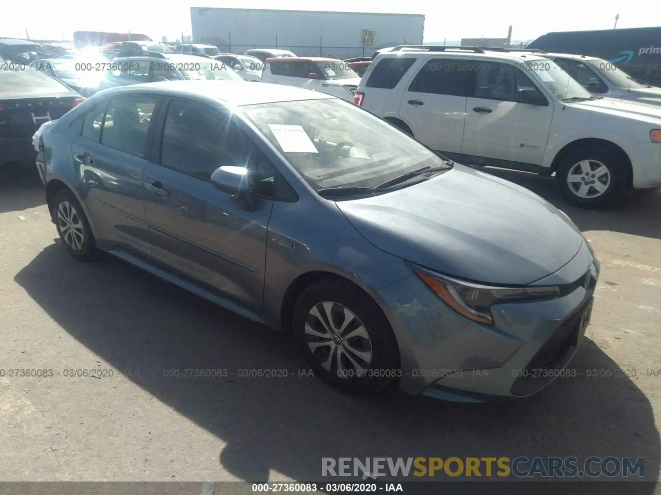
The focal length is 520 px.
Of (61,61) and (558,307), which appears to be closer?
(558,307)

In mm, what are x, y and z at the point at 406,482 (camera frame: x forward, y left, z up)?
(2488, -362, -1130)

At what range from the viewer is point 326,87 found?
13766mm

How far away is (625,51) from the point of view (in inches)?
484

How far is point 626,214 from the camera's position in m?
6.39

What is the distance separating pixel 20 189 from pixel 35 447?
219 inches

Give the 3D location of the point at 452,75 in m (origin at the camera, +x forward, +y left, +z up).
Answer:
(7.58, -1.79, 2.52)

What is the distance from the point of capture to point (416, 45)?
8.47m

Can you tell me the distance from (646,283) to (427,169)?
2328 mm

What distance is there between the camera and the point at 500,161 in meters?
7.30

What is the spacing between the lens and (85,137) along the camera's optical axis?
4363 mm

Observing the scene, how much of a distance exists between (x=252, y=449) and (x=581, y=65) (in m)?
9.61

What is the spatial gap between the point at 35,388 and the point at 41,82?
6326 mm

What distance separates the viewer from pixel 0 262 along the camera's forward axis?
480 centimetres

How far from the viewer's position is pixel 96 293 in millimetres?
4234

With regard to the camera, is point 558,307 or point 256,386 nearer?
point 558,307

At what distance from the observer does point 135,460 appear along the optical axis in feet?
8.44

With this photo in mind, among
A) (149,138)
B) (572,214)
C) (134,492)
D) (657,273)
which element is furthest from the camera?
(572,214)

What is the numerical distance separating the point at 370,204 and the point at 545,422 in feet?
5.05

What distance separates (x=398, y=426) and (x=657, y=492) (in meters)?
1.23

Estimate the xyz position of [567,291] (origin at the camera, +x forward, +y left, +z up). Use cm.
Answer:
(268, -122, -23)

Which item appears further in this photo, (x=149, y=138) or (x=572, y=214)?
(x=572, y=214)

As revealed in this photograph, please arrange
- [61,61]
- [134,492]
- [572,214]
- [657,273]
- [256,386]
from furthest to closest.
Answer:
[61,61], [572,214], [657,273], [256,386], [134,492]
